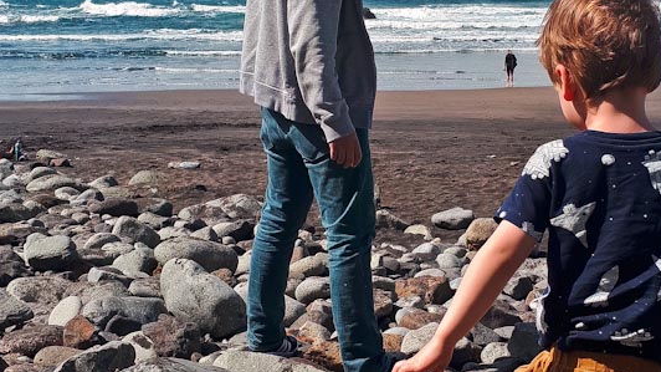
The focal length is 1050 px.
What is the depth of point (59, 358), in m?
3.94
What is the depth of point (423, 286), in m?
5.33
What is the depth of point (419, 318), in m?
4.79
